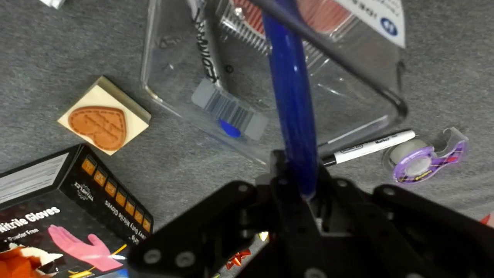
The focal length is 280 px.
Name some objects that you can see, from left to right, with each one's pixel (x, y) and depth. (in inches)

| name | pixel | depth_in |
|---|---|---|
| nitrile gloves box | [64, 213] | 9.4 |
| wooden heart stamp | [106, 126] | 9.1 |
| white marker | [357, 151] | 12.3 |
| purple tape dispenser | [415, 160] | 12.3 |

